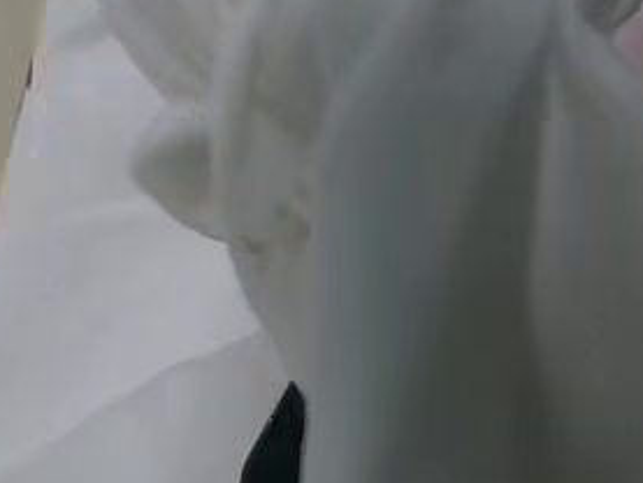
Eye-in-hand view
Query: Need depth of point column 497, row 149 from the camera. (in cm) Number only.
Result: 6.7
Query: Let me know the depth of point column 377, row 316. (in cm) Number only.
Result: 6.5
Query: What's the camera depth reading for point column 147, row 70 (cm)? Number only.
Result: 8.9
